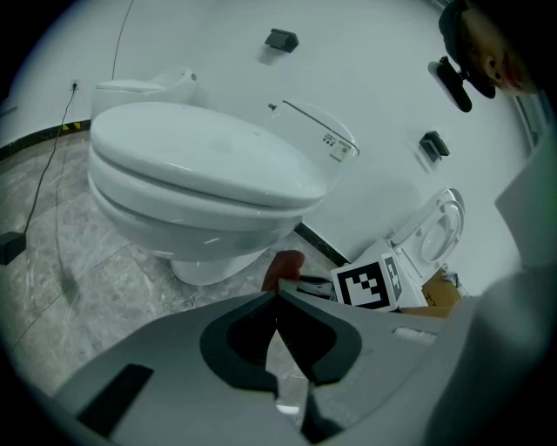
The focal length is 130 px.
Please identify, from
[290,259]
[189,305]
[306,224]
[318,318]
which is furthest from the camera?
[306,224]

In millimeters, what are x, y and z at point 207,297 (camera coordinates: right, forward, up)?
(-232, 381, -247)

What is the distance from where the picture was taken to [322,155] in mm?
441

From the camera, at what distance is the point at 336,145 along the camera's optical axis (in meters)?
0.416

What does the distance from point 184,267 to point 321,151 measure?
2.016ft

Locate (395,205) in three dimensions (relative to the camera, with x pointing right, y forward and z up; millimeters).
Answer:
(758, 667, 122)

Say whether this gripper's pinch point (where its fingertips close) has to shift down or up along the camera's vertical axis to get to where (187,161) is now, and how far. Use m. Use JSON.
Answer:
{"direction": "up", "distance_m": 0.094}

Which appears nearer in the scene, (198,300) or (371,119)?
(198,300)

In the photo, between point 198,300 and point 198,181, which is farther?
point 198,300

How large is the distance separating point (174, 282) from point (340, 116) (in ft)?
3.599

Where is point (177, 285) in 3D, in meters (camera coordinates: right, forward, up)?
(-0.322, 0.349, -0.200)

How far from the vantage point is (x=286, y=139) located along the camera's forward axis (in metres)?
0.462

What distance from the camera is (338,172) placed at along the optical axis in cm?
43.0

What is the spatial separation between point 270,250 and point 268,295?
620mm

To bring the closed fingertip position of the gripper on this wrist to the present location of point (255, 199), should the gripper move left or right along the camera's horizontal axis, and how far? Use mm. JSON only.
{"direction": "left", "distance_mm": 24}

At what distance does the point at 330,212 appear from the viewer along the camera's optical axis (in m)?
0.841

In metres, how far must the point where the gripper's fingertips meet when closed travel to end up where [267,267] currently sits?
0.533

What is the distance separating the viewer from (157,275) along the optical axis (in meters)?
0.327

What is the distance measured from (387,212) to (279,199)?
92.6 cm

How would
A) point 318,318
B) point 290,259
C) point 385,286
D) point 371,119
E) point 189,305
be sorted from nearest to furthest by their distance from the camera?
point 318,318 → point 385,286 → point 290,259 → point 189,305 → point 371,119

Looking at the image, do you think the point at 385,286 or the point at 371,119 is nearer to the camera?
the point at 385,286

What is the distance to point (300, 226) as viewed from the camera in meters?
0.962

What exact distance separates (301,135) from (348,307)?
545mm

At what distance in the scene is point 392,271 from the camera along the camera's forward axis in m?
0.121

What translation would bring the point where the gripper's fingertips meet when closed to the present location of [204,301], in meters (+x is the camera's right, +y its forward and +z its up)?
(-0.243, 0.256, -0.202)

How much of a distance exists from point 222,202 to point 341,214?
2.856 ft

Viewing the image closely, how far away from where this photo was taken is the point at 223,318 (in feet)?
0.202
